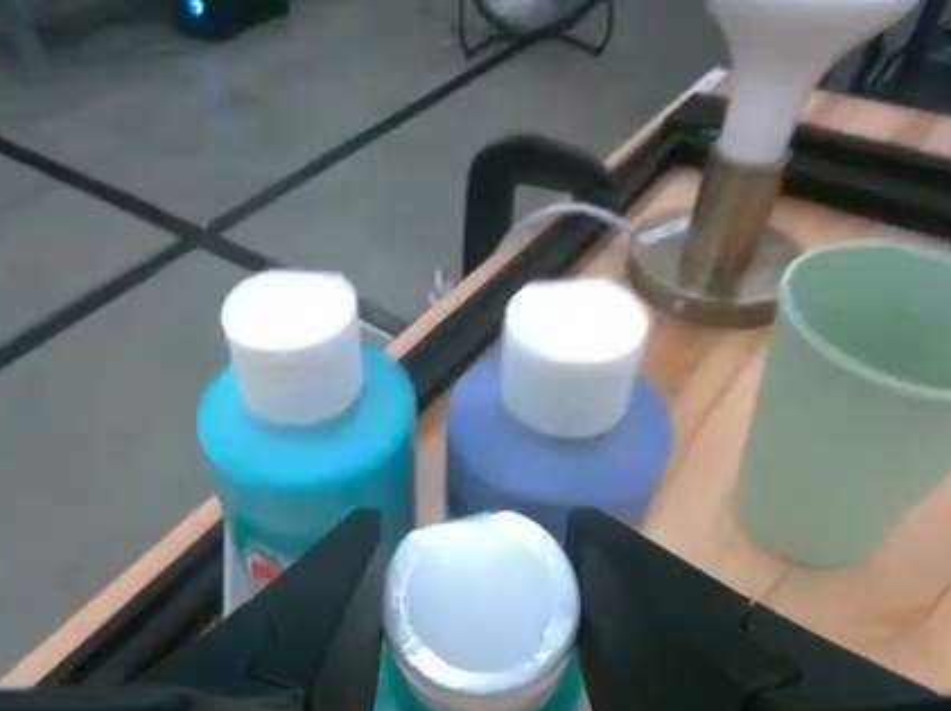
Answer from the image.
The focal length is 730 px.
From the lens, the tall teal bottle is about fifteen centimetres away.
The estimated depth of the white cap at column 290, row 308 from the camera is fifteen centimetres.
